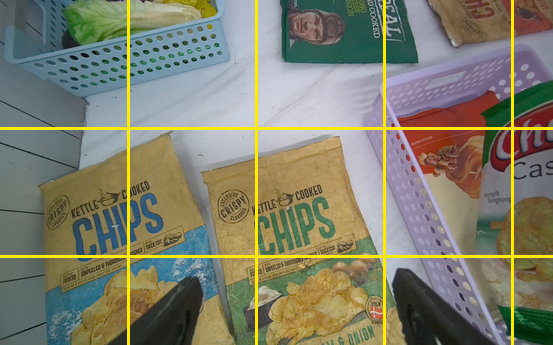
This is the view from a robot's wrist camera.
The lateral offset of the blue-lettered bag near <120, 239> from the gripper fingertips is 221 millimeters left.
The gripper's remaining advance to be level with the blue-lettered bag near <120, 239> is 132 millimeters.
